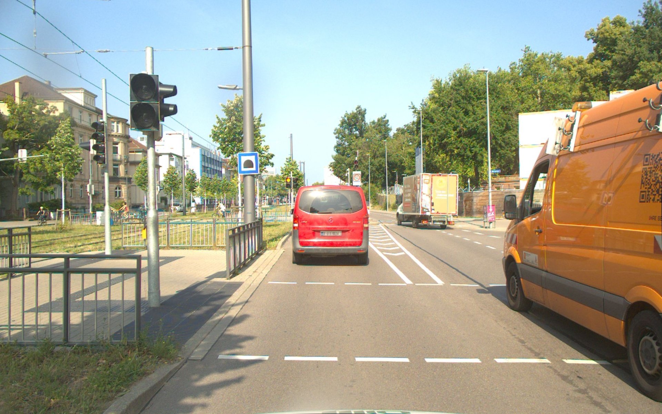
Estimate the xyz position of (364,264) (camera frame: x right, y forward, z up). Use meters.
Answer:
(0.67, 13.49, -1.41)

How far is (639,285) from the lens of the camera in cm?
478

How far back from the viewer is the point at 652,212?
4635 millimetres

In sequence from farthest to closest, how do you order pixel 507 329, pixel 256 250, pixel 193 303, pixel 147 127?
pixel 256 250, pixel 193 303, pixel 147 127, pixel 507 329

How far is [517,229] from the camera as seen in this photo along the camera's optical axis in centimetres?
815

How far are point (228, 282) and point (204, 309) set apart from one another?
8.12 ft

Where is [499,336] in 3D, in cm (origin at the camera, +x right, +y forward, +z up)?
(190, 648, -147)

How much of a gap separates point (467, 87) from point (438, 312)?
6126 centimetres

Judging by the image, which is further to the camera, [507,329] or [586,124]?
[507,329]

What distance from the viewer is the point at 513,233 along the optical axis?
8.33 m

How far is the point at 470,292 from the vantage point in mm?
9561

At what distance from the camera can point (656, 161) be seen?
183 inches

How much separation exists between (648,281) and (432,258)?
1037 cm

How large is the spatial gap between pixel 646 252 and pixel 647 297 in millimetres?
359

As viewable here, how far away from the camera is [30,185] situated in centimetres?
7112

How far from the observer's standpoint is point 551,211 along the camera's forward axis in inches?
288

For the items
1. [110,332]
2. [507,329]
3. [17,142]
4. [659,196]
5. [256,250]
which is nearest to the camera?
[659,196]

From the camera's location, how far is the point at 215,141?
2584 centimetres

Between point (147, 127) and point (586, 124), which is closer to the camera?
point (586, 124)

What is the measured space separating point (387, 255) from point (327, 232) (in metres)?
3.44

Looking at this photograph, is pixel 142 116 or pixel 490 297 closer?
pixel 142 116

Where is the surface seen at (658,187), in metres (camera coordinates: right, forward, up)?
(2.65, 4.57, 0.13)

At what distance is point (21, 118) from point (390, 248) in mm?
57140
